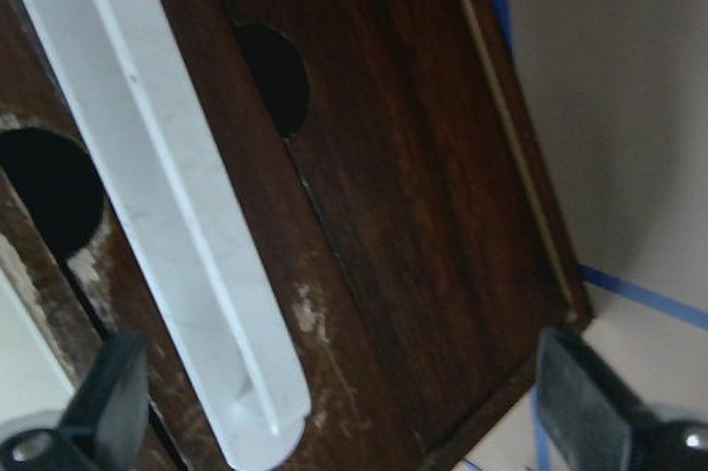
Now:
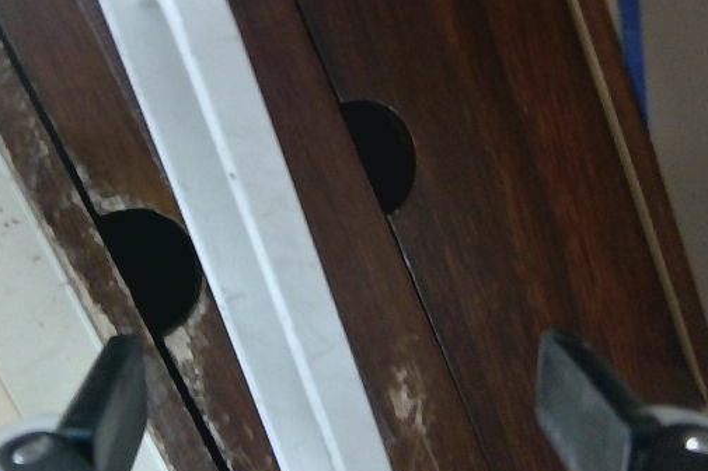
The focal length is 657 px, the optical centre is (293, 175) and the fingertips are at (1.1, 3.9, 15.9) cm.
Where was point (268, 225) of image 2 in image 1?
[171, 128]
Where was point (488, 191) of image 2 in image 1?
[376, 116]
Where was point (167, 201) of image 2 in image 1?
[64, 119]
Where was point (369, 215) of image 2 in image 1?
[266, 136]
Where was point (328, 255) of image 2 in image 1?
[231, 166]
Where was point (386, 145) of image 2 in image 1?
[280, 69]
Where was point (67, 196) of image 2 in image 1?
out of view
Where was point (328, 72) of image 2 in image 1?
out of view
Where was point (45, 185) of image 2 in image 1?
out of view
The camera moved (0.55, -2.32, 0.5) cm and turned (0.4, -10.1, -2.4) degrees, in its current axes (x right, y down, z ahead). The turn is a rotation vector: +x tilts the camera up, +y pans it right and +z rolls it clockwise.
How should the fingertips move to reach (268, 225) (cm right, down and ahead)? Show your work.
Same point in image 1: (171, 128)
Lens distortion: small
Without the rotation = (171, 128) rotated by (-0.4, 10.1, 2.4) degrees = (290, 131)
Disparity in y = 131 - 225 = -94 px
Pixels from centre = 131 - 175 = -44 px
Depth = (focal length * move down - pixels from centre * move ahead) / disparity = (657 * (-2.32) - (-44) * 0.5) / (-94) = (-1524.24 - (-22)) / (-94) = -1502.24 / (-94) = 16.0 cm
Right of the camera = (x - centre x) * depth / focal length = (268 - 293) * 16.0 / 657 = -0.6 cm
Down from the camera = (y - centre y) * depth / focal length = (225 - 175) * 16.0 / 657 = 1.2 cm
From the fingertips = (right, down, depth) - fingertips = (-0.6, 1.2, 16.0) - (1.1, 3.9, 15.9) = (-1.7, -2.7, 0.1) cm
Would closing now pinch that exact spot? no
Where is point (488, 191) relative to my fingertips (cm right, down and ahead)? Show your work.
Same point in image 1: (376, 116)
Lens distortion: small
Without the rotation = (376, 116) rotated by (-0.4, 10.1, 2.4) degrees = (500, 125)
Disparity in y = 125 - 191 = -66 px
Pixels from centre = 125 - 175 = -50 px
Depth = (focal length * move down - pixels from centre * move ahead) / disparity = (657 * (-2.32) - (-50) * 0.5) / (-66) = (-1524.24 - (-25)) / (-66) = -1499.24 / (-66) = 22.7 cm
Right of the camera = (x - centre x) * depth / focal length = (488 - 293) * 22.7 / 657 = 6.7 cm
Down from the camera = (y - centre y) * depth / focal length = (191 - 175) * 22.7 / 657 = 0.6 cm
From the fingertips = (right, down, depth) - fingertips = (6.7, 0.6, 22.7) - (1.1, 3.9, 15.9) = (5.6, -3.3, 6.8) cm
Would closing now pinch that exact spot? no
